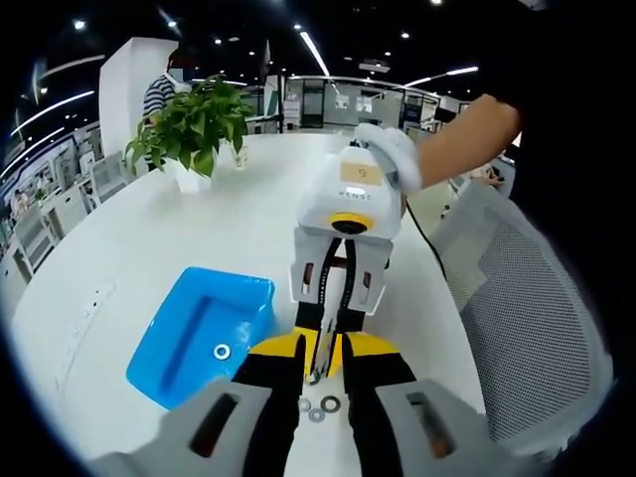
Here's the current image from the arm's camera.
Give me the range from the camera to the surface at (258, 118).
A. 155 centimetres B. 83 centimetres
A.
Is the surface at (301, 277) in excess of 9 centimetres from the lens?
A. Yes B. No
A.
Work out how far the surface at (161, 208) is from the camera's viewpoint.
A. 46 centimetres B. 66 centimetres
A.
How far into the scene is the surface at (442, 253), counting from the camera?
A. 142 centimetres B. 36 centimetres C. 18 centimetres D. 71 centimetres
B.
What's nearer the camera in this picture, the surface at (379, 226) or the surface at (381, 86)?
A. the surface at (381, 86) B. the surface at (379, 226)
B.
